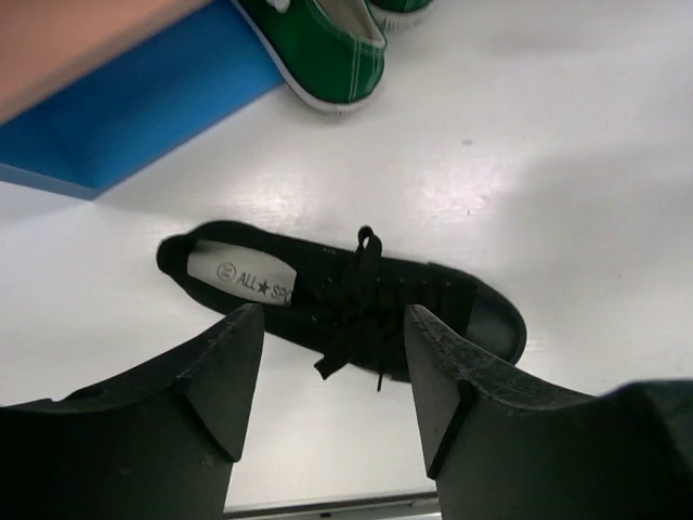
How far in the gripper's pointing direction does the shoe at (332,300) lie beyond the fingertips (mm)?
61 millimeters
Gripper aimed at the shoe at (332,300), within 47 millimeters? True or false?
false
